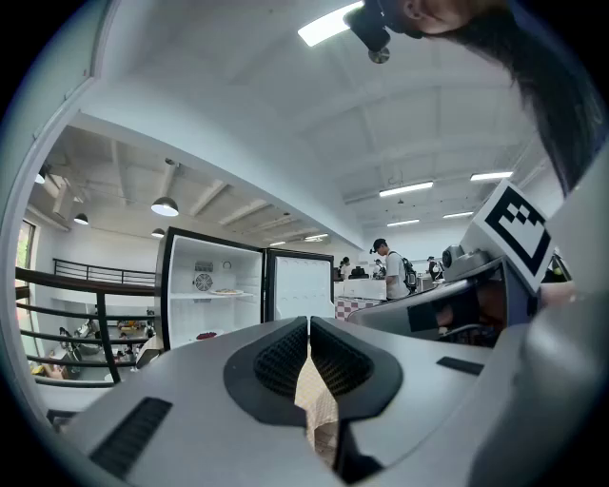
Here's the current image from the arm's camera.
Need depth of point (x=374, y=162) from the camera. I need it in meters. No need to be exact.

2.91 meters

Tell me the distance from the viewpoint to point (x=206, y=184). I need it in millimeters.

3307 millimeters

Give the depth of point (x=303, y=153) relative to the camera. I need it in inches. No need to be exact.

105 inches

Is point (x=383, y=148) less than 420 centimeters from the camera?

yep

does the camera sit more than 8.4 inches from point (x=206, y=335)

yep

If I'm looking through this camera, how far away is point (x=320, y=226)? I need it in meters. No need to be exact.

3.31 meters

